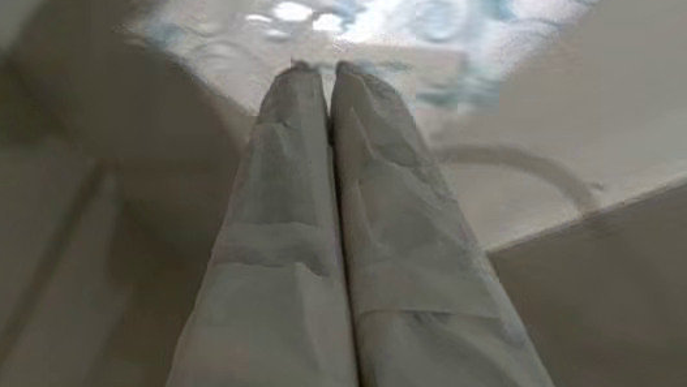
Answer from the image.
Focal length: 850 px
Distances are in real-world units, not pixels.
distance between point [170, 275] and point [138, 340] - 0.041 m
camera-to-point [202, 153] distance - 0.333 m
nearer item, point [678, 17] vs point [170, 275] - Point [678, 17]
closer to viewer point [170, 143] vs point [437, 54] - Point [437, 54]
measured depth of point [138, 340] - 0.320 m
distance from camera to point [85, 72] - 0.317 m
